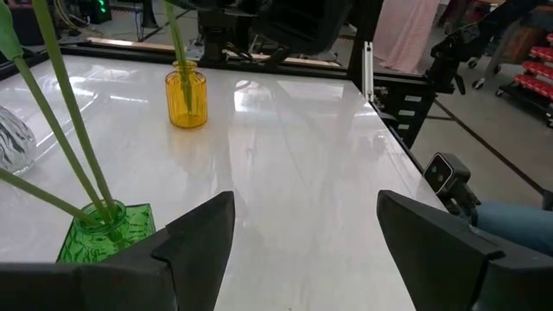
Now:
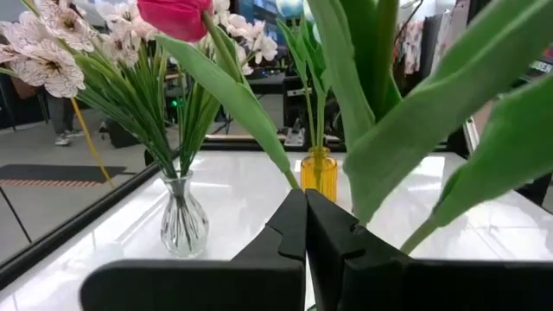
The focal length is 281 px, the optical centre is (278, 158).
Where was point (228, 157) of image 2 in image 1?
[109, 71]
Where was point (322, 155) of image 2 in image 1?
[189, 69]
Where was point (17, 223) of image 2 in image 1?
out of view
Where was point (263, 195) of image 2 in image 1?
[131, 114]
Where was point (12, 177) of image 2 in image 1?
out of view
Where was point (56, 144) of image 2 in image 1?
out of view
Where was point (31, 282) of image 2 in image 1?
out of view
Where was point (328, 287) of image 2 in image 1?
on the gripper
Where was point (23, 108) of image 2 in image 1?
out of view
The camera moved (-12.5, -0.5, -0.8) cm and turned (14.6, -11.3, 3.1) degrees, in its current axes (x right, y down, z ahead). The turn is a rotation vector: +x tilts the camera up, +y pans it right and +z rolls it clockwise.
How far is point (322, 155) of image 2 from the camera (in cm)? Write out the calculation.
In image 1: (189, 69)
Lens distortion: small
Without the rotation = (189, 69) rotated by (-14.6, 11.3, -3.1) degrees = (247, 149)
Parallax in x = 247 − 322 = -75 px
Pixels from centre = 247 − 278 = -31 px
Depth = (focal length × move right − pixels from centre × move ahead) ÷ parallax = (281 × (-12.5) − (-31) × (-0.8)) ÷ (-75) = (-3512.5 − 24.8) ÷ (-75) = -3537.3 ÷ (-75) = 47.2 cm
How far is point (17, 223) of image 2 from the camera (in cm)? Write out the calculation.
In image 1: out of view, so can't triangulate
Depth by eye ≈ 200.7 cm
